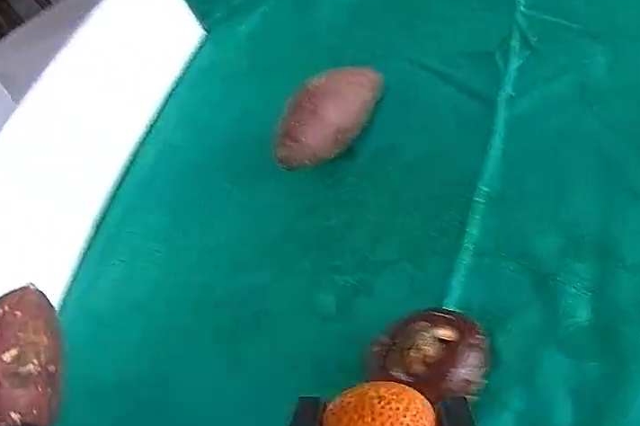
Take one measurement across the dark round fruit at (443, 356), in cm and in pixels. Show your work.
True span ≈ 3.8 cm
Endpoints: (384, 334), (486, 373)
Apparent span = √((486 − 384)² + (373 − 334)²) = 109 px
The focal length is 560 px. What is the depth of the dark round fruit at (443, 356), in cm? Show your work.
Distance from the camera = focal length × true span ÷ apparent span = 560 × 3.8 ÷ 109 = 19.5 cm
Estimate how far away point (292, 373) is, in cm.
22.6
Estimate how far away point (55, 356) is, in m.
0.159
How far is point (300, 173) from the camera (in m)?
0.296
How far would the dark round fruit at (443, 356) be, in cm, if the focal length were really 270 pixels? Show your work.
Distance from the camera = focal length × true span ÷ apparent span = 270 × 3.8 ÷ 109 = 9.4 cm
